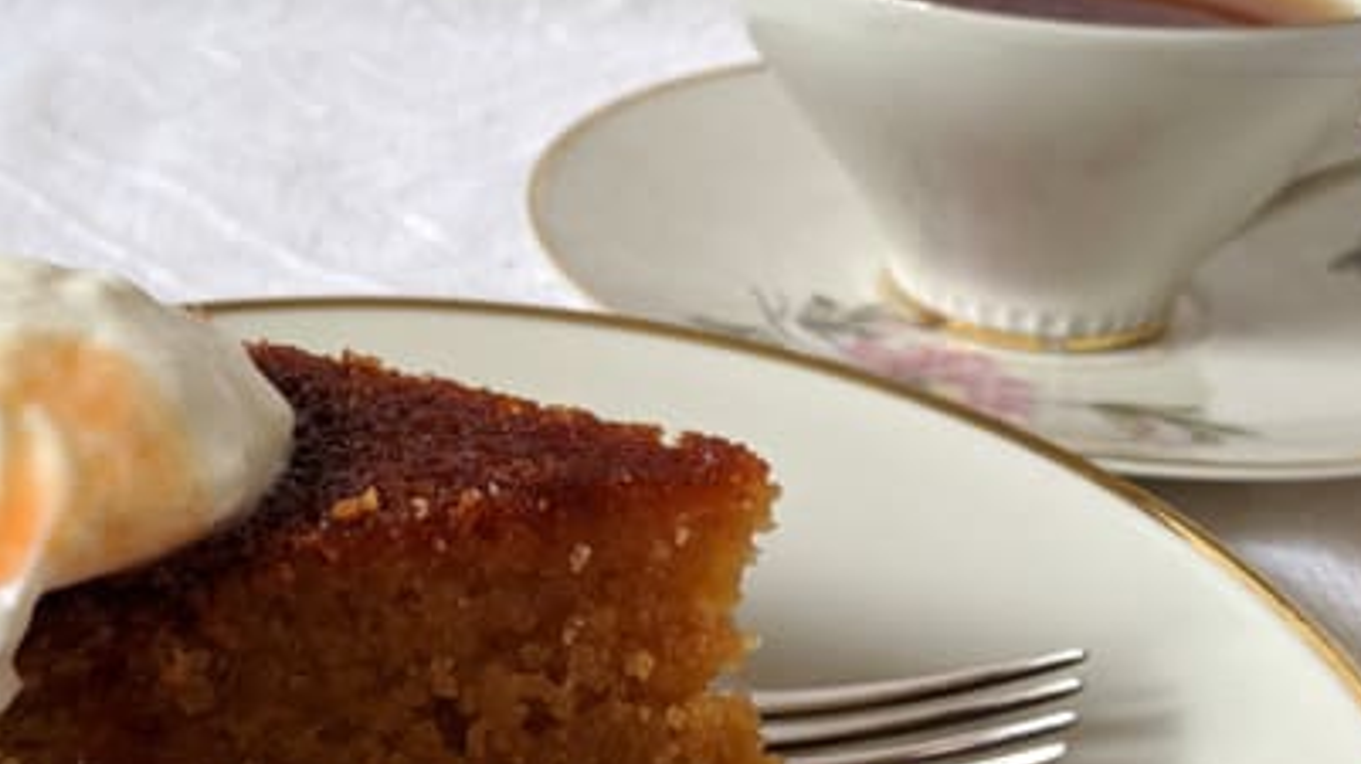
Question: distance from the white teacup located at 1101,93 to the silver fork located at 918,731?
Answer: ~107 millimetres.

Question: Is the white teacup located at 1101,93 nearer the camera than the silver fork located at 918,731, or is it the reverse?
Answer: The silver fork.

